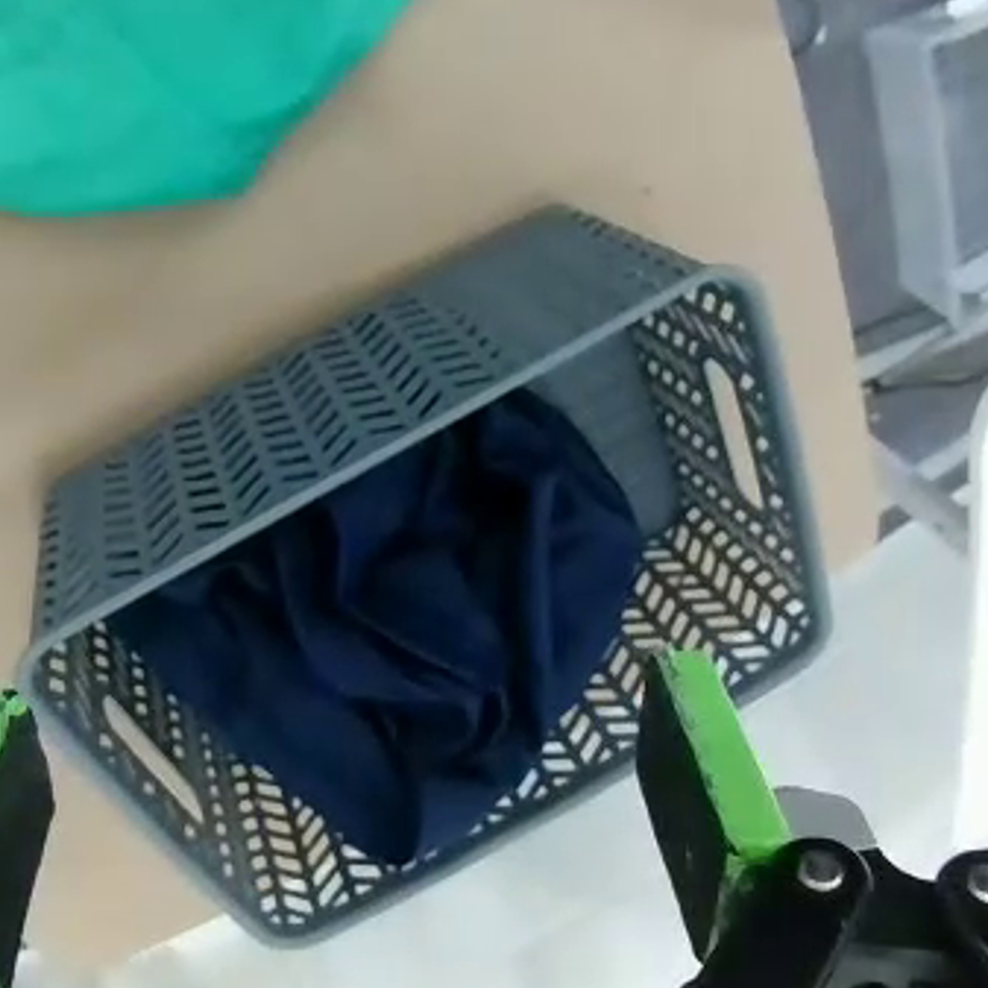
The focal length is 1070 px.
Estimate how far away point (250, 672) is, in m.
0.391
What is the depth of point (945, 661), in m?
1.644
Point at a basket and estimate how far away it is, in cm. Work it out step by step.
Location: (573, 309)
Endpoints: (96, 763), (779, 376)
Apparent size = √((779 − 96)² + (763 − 376)²) = 785 px
True size ≈ 30.2 cm
Distance from the camera = focal length × true size ÷ apparent size = 1070 × 30.2 ÷ 785 = 41.2 cm
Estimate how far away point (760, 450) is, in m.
0.430
